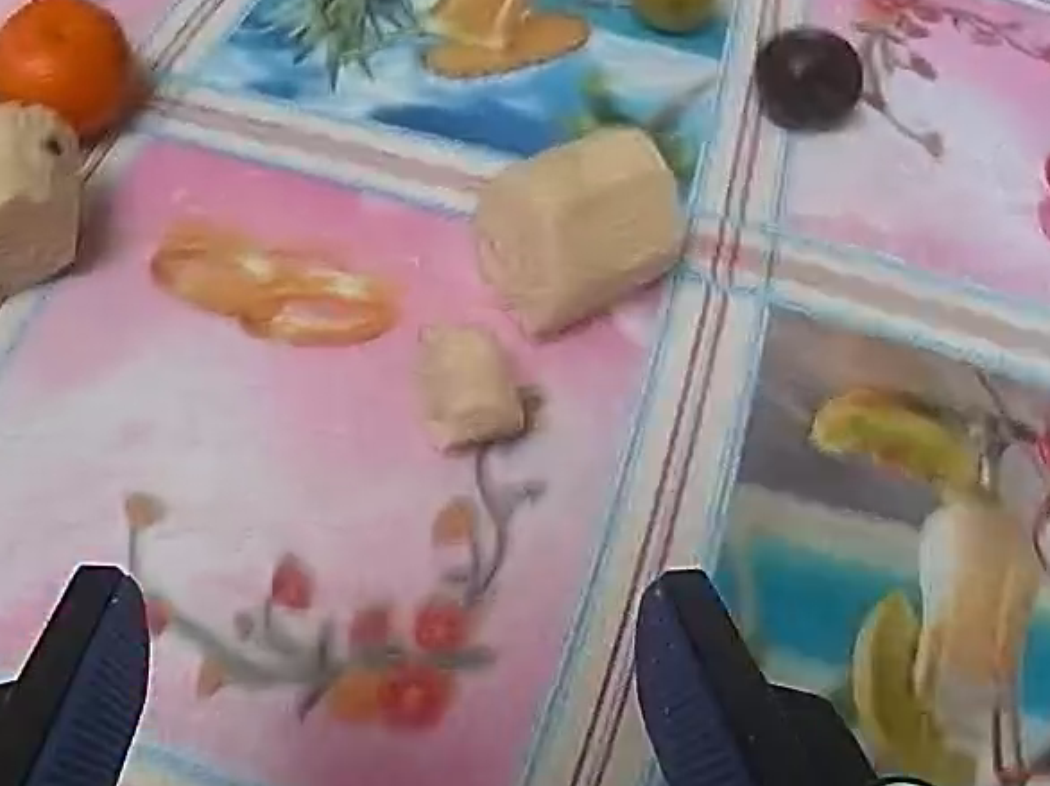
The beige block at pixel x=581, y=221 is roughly 4.2 cm across.
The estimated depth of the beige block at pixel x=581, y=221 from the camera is 20.3 cm.
